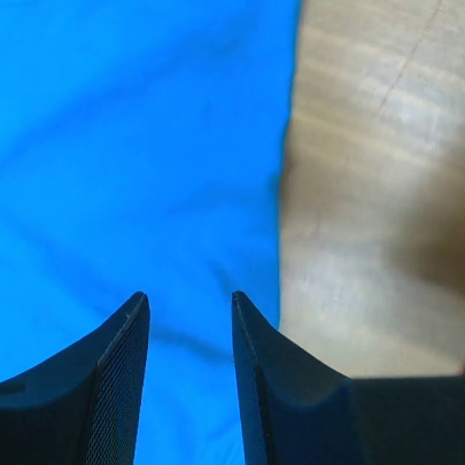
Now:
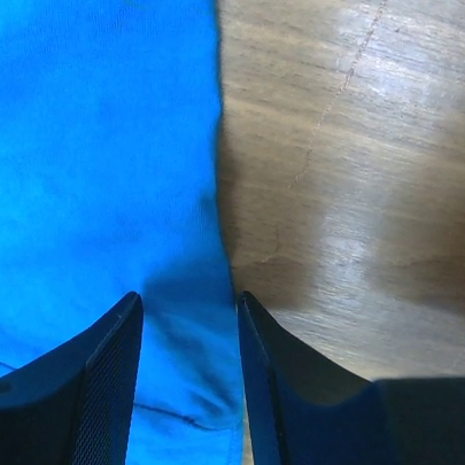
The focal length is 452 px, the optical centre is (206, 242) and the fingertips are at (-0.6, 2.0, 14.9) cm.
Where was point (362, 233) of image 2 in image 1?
[381, 220]
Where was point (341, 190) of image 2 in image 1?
[368, 185]
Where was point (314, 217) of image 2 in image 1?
[347, 204]
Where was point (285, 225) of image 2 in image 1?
[325, 209]
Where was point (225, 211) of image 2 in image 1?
[283, 191]
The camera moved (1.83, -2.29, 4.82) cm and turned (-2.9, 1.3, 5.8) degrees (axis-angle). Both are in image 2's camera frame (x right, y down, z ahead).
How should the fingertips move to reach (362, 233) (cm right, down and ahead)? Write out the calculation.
In image 1: (381, 220)
Lens distortion: small
With the camera's turn undone = (381, 220) rotated by (2.9, -1.3, -5.8) degrees = (366, 180)
Shift in y = 180 - 233 = -53 px
Pixels from centre = 180 - 242 = -62 px
Depth = (focal length · move down - pixels from centre · move ahead) / shift = (452 · (-2.29) - (-62) · 4.82) / (-53) = (-1035.08 - (-298.84)) / (-53) = -736.24 / (-53) = 13.9 cm
Right of the camera = (x - centre x) · depth / focal length = (362 - 206) · 13.9 / 452 = 4.8 cm
Down from the camera = (y - centre y) · depth / focal length = (233 - 242) · 13.9 / 452 = -0.3 cm
From the fingertips = (right, down, depth) - fingertips = (4.8, -0.3, 13.9) - (-0.6, 2.0, 14.9) = (5.4, -2.3, -1.0) cm
Is that point where the fingertips would close? no
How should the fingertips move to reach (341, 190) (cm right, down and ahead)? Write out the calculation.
In image 1: (368, 185)
Lens distortion: small
With the camera's turn undone = (368, 185) rotated by (2.9, -1.3, -5.8) degrees = (350, 147)
Shift in y = 147 - 190 = -43 px
Pixels from centre = 147 - 242 = -95 px
Depth = (focal length · move down - pixels from centre · move ahead) / shift = (452 · (-2.29) - (-95) · 4.82) / (-43) = (-1035.08 - (-457.9)) / (-43) = -577.18 / (-43) = 13.4 cm
Right of the camera = (x - centre x) · depth / focal length = (341 - 206) · 13.4 / 452 = 4.0 cm
Down from the camera = (y - centre y) · depth / focal length = (190 - 242) · 13.4 / 452 = -1.5 cm
From the fingertips = (right, down, depth) - fingertips = (4.0, -1.5, 13.4) - (-0.6, 2.0, 14.9) = (4.6, -3.5, -1.5) cm
Is that point where the fingertips would close? no
